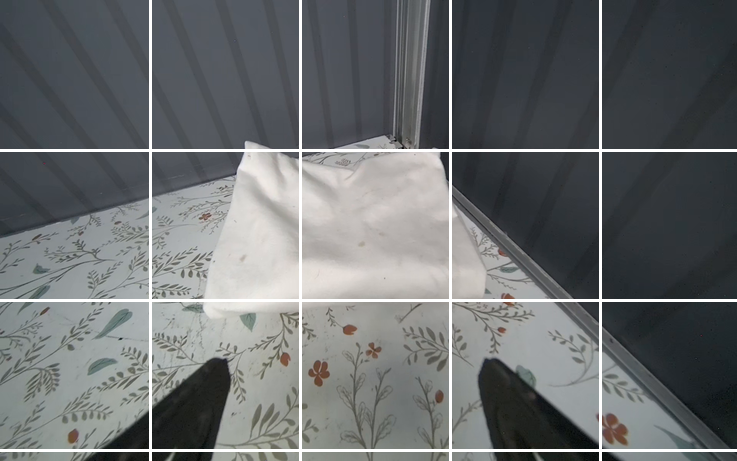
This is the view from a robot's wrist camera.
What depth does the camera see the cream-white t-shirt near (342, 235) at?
10.4 inches from the camera.

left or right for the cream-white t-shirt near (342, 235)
Pretty sure it's left.

